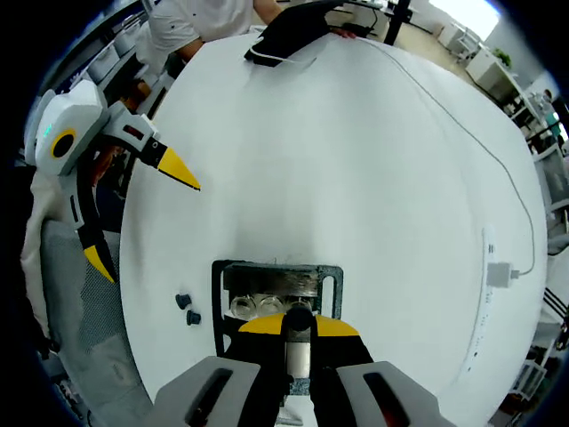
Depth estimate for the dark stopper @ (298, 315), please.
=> 115 millimetres or so.
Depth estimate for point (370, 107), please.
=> 220 millimetres or so.
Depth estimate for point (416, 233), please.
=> 192 millimetres or so.
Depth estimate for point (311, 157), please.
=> 207 millimetres or so.
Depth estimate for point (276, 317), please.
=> 101 millimetres or so.
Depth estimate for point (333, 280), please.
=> 183 millimetres or so.
